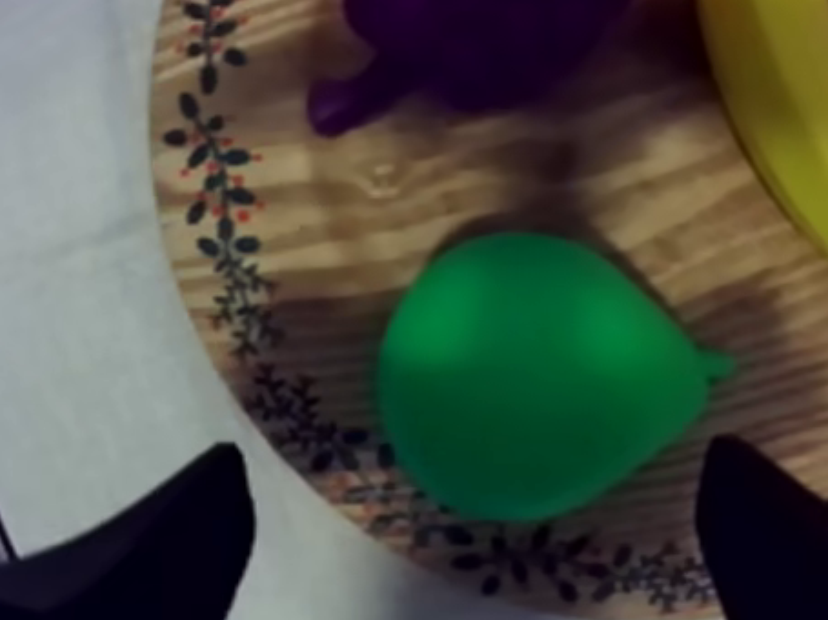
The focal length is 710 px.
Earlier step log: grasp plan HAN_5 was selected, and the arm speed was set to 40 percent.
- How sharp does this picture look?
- It is rather soft and blurry, with little fine detail.
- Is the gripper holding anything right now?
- No, its dark fingers are apart and don't appear to be holding anything.
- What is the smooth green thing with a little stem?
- A toy pear
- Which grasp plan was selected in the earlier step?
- The grasp plan selected was HAN_5.
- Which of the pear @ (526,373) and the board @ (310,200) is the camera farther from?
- The board
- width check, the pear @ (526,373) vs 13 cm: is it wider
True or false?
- False
